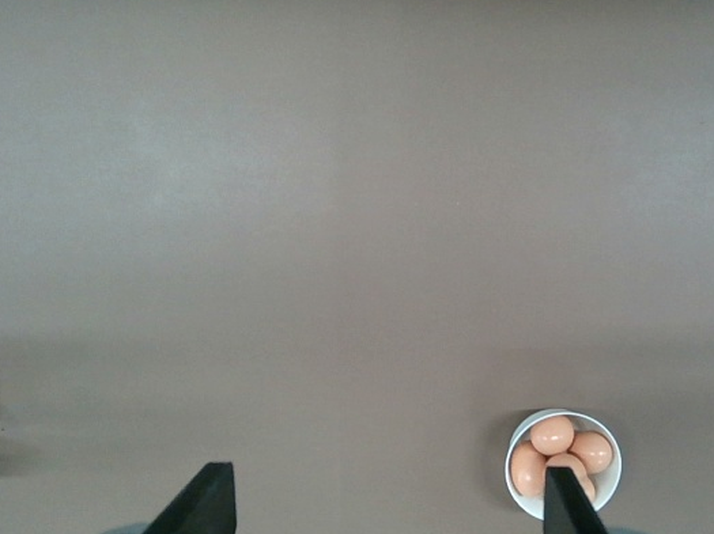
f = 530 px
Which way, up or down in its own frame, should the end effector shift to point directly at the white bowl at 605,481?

Shift down.

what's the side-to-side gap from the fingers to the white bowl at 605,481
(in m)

It comes to 0.193 m right.

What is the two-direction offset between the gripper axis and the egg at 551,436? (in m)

You'd move 0.134 m right and 0.128 m down.

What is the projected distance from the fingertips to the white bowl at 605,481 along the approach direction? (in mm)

I'd say 345 mm.

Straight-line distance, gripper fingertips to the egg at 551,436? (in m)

Estimated at 0.386 m.

